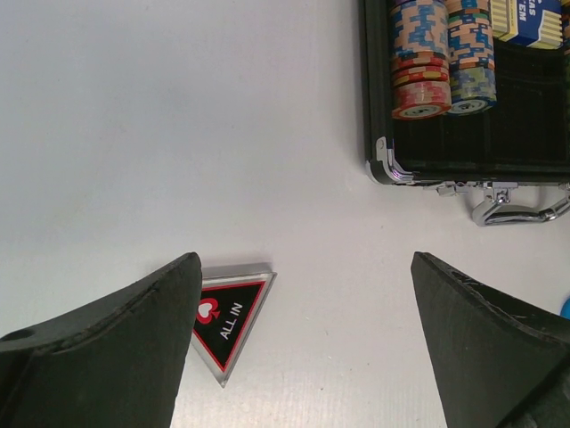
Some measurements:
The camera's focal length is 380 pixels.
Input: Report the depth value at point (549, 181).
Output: Maybe 278 mm.
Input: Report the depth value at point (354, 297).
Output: Maybe 259 mm.
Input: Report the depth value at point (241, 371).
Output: Maybe 229 mm.
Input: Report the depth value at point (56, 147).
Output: Maybe 200 mm.
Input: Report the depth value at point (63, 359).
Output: Maybe 68 mm.
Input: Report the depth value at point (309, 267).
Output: Maybe 247 mm.
